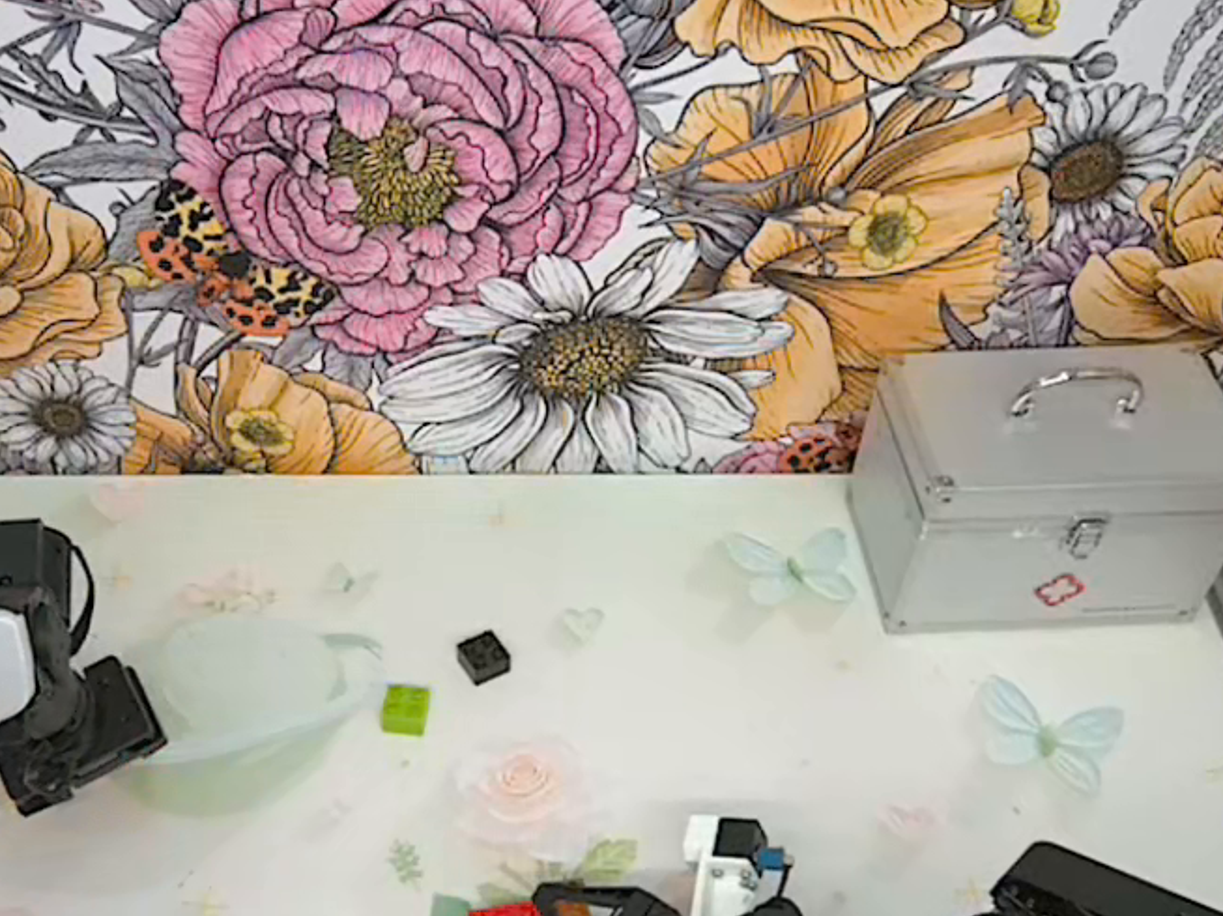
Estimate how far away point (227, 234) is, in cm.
108.2
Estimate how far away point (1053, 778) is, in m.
1.06
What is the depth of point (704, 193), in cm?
105.5
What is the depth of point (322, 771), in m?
1.06
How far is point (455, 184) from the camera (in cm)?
105.0
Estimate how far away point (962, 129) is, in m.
1.01
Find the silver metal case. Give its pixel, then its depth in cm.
(1050, 488), 106.3 cm
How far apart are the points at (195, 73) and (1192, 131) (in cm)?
70.9
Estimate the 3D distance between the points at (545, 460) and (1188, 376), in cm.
52.5
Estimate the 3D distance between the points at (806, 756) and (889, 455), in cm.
24.3
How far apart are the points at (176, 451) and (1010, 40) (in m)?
0.73
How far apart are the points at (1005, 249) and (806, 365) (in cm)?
17.5
